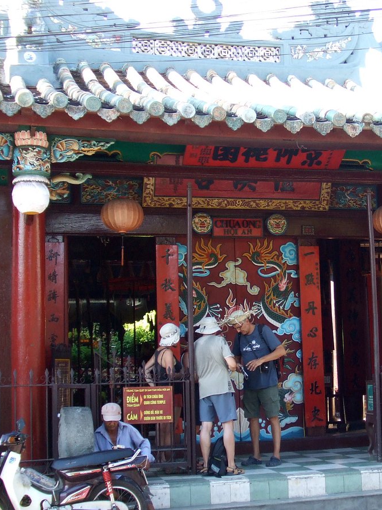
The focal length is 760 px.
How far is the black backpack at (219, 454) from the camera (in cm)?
665.2
